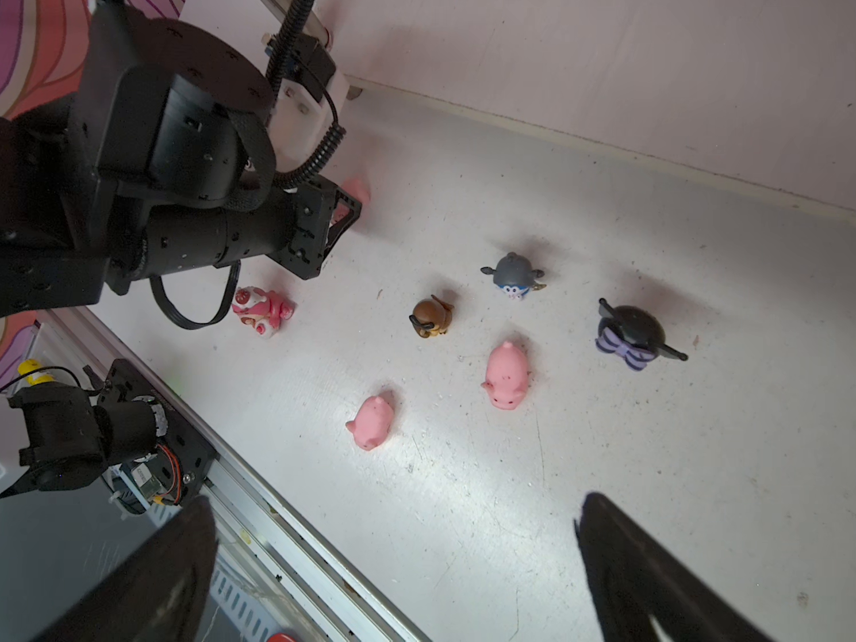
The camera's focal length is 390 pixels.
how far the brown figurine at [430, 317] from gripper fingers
About 8.6 inches from the brown figurine at [430, 317].
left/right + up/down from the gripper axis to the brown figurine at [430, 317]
You'd move 1.1 inches right and 2.6 inches down.
